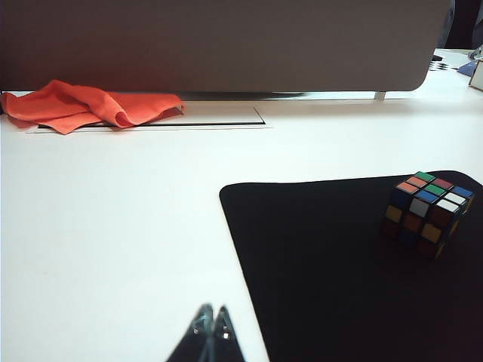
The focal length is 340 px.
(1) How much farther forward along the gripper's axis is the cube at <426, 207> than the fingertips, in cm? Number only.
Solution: 20.8
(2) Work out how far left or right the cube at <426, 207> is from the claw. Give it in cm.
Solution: right 17.5
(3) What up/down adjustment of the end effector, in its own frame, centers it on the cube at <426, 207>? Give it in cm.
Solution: down 9.9
